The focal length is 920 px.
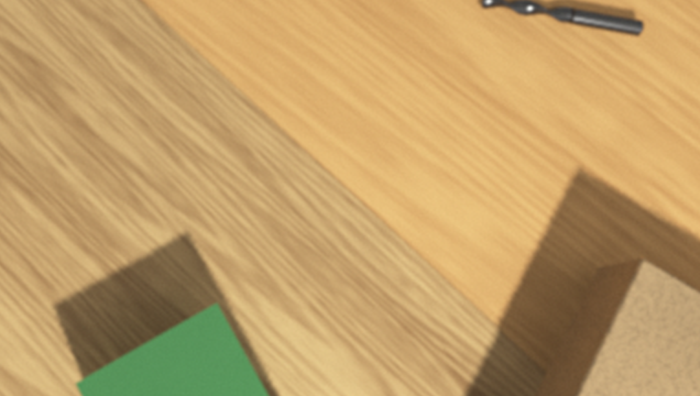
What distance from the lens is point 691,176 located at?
1.297ft

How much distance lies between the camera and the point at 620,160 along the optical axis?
15.40 inches

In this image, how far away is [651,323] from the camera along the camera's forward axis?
0.339 meters

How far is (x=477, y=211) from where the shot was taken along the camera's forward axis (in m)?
0.376

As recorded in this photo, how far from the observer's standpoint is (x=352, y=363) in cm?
35.5
